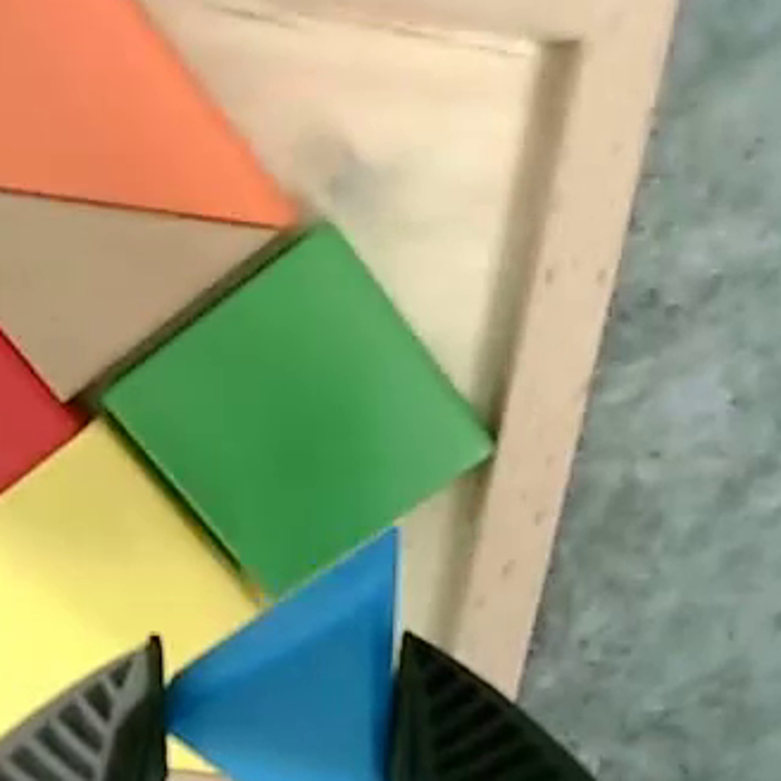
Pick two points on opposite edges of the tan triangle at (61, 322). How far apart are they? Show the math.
Actual size ≈ 2.2 cm
Edge pixels: (52, 390), (78, 204)
Size in the image = √((78 − 52)² + (390 − 204)²) = 188 px
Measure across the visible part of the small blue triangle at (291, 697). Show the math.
Actual size ≈ 2.3 cm
Edge pixels: (170, 689), (393, 704)
Size in the image = √((393 − 170)² + (704 − 689)²) = 224 px
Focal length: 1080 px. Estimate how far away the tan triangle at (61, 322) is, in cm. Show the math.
Distance from the camera = focal length × actual size ÷ size in the image = 1080 × 2.2 ÷ 188 = 12.6 cm
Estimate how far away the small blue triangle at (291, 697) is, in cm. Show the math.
Distance from the camera = focal length × actual size ÷ size in the image = 1080 × 2.3 ÷ 224 = 11.1 cm
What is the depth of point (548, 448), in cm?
13.0
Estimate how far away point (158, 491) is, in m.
0.133
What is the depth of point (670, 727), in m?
0.156
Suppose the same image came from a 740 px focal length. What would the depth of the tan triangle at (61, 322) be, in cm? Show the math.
Distance from the camera = focal length × actual size ÷ size in the image = 740 × 2.2 ÷ 188 = 8.7 cm
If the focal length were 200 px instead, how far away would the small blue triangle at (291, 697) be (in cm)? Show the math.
Distance from the camera = focal length × actual size ÷ size in the image = 200 × 2.3 ÷ 224 = 2.1 cm
